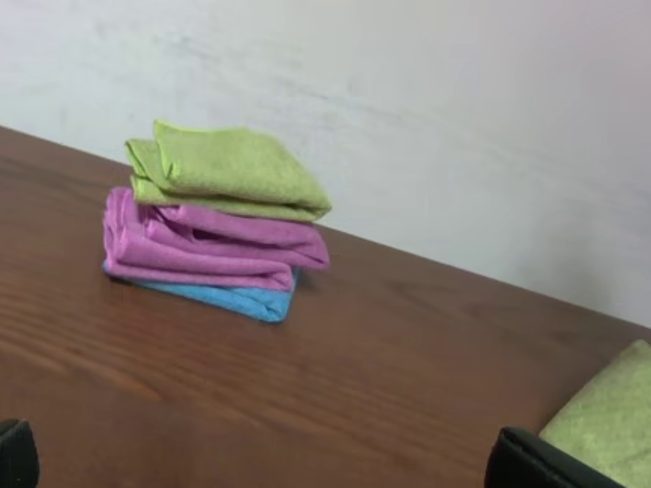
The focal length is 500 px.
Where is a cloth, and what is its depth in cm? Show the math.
Pixel: (229, 172)
Endpoints: (131, 162), (315, 179)
Size in the image = √((315 - 131)² + (179 - 162)²) = 185 px
Real size ≈ 15.2 cm
Depth = focal length · real size / size in the image = 500 · 15.2 / 185 = 41.1 cm
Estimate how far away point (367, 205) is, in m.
0.64
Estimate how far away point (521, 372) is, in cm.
46.7
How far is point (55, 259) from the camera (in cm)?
40.1
